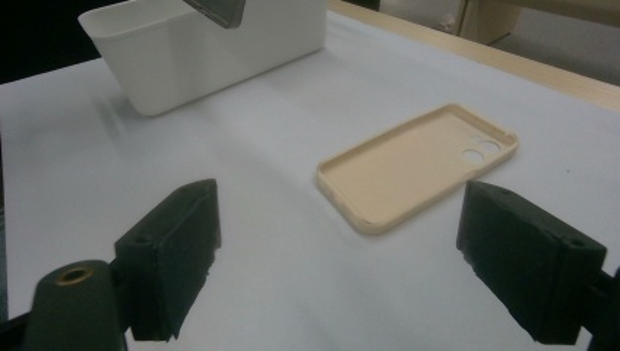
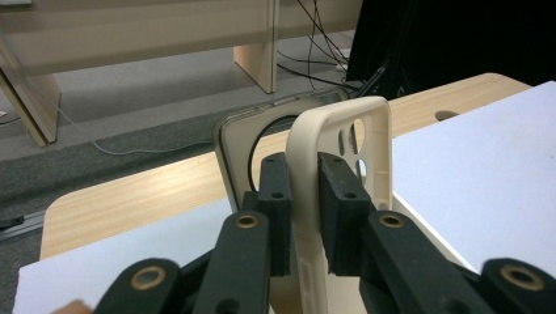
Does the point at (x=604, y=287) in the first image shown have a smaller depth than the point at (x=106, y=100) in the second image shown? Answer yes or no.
yes

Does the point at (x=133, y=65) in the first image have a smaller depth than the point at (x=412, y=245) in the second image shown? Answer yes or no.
no

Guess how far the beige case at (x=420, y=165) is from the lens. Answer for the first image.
27.1 cm

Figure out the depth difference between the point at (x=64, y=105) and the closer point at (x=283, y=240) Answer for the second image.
156.6 cm

